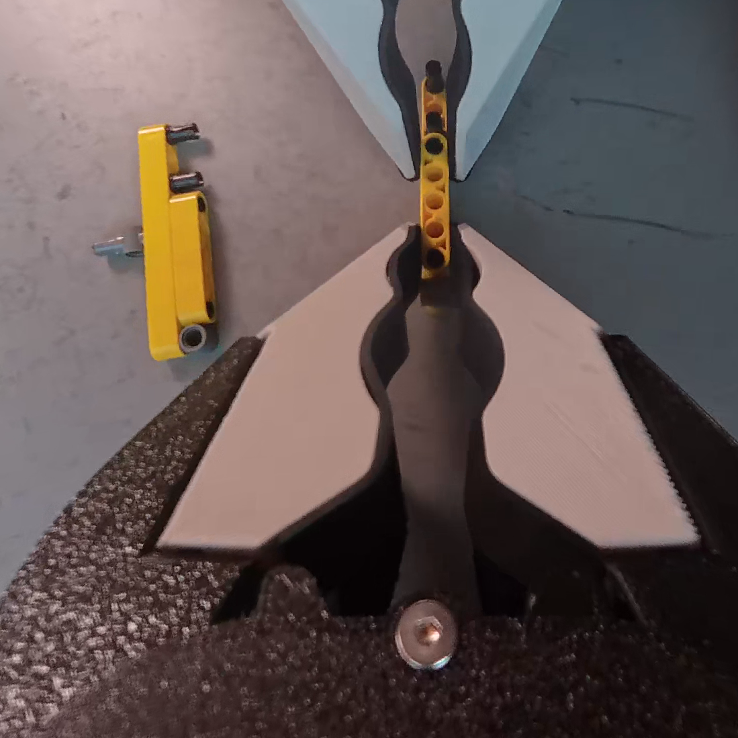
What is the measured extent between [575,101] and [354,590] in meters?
0.152

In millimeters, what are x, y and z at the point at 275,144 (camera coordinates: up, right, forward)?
(70, -28, 164)

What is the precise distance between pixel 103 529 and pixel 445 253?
3.78 inches

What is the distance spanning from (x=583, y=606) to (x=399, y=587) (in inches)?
3.71

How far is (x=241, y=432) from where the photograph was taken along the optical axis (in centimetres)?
8.3

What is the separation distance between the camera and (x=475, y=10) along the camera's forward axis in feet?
0.329

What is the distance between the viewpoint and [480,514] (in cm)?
7.7

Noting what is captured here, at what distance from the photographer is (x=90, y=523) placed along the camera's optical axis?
7.4 cm

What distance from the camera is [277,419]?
0.278 ft

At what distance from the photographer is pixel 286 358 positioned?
95mm

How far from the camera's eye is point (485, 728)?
5.0cm

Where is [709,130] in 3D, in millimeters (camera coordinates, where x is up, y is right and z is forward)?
(72, 103, 142)

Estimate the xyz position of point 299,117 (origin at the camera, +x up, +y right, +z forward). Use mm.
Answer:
(79, -21, 164)

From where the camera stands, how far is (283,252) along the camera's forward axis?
0.528ft

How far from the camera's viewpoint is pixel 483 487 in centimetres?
7.7
